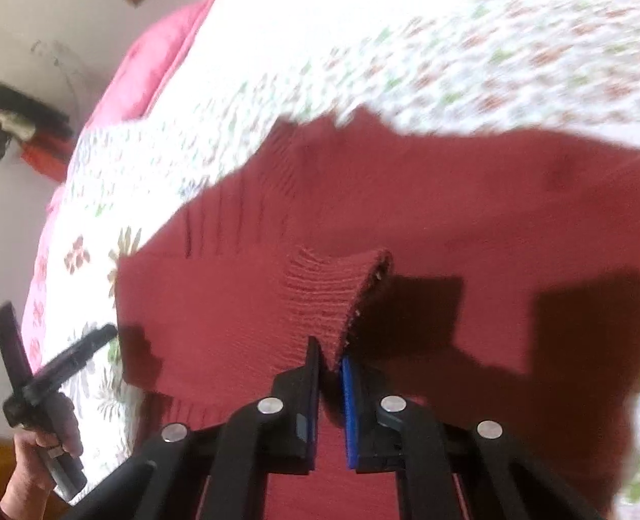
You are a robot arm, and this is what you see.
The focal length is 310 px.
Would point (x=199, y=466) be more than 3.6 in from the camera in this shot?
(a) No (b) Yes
(a) No
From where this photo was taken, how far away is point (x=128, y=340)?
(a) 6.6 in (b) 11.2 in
(b) 11.2 in
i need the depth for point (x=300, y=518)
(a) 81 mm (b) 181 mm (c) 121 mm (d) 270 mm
(b) 181 mm
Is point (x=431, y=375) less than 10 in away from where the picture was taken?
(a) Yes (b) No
(a) Yes
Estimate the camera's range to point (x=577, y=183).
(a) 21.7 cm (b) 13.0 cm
(b) 13.0 cm
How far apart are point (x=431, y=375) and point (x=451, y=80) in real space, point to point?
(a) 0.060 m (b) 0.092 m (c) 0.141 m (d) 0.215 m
(d) 0.215 m
